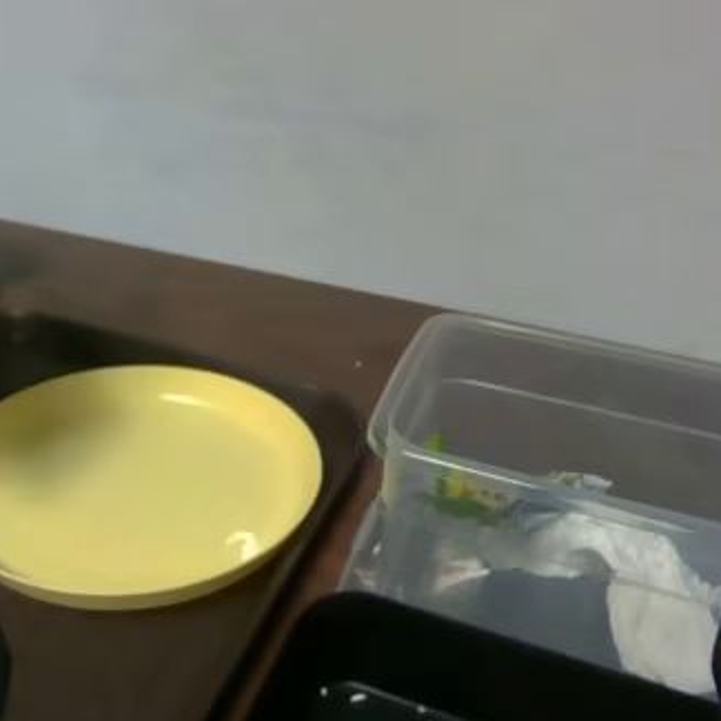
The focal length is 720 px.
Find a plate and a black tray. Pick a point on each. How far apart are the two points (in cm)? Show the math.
Plate: pixel (127, 480), depth ~ 37.4 cm
Black tray: pixel (458, 686), depth ~ 27.1 cm
Difference in the image plane ~ 16.9 cm
Depth difference = 37.4 - 27.1 = 10.3 cm
Distance = sqrt(difference in the image plane**2 + depth difference**2) = sqrt(16.9**2 + 10.3**2) = 19.8 cm
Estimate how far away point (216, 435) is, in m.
0.408
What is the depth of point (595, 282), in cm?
57.2
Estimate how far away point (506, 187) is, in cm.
55.7
